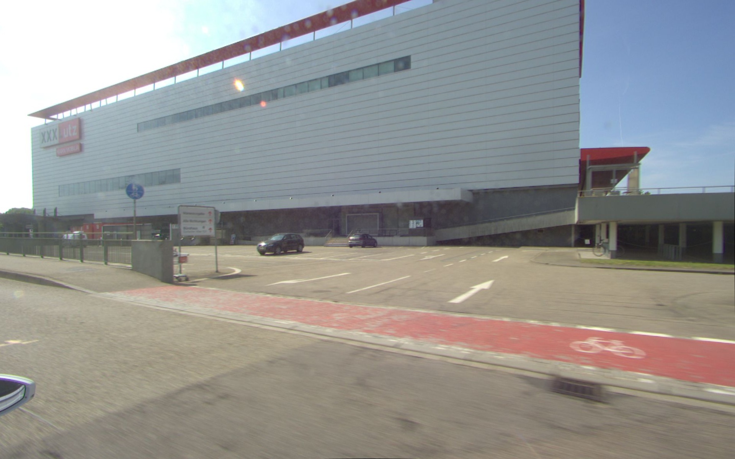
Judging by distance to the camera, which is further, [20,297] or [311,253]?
[311,253]

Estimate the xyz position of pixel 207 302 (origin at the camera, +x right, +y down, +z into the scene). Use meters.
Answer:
(-3.60, 1.42, 8.43)

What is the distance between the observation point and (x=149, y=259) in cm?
1280

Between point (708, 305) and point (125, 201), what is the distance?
87673mm

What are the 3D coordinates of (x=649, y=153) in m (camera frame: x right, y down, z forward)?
(25.92, -7.37, 34.61)

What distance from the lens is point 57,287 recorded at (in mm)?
9994

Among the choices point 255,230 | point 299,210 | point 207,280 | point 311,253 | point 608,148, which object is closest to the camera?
point 207,280

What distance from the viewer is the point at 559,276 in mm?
14027

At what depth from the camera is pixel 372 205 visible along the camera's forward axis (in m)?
49.0

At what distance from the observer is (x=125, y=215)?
75832mm

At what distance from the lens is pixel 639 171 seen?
20601 mm

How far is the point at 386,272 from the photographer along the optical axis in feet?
51.2

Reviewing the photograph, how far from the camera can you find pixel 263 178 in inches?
2258

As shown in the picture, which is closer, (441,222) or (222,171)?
(441,222)

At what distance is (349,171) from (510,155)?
20.2m

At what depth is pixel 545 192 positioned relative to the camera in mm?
39375

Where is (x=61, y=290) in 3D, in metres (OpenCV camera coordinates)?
(-7.82, 1.31, 9.60)

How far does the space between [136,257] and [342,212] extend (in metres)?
38.4

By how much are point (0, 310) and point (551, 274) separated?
1590 centimetres

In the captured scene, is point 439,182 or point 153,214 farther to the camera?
point 153,214

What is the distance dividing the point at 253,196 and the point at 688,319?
5717 centimetres

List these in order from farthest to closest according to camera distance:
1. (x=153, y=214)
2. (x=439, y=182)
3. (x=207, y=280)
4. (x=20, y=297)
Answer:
1. (x=153, y=214)
2. (x=439, y=182)
3. (x=207, y=280)
4. (x=20, y=297)

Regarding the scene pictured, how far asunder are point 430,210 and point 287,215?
2227 centimetres
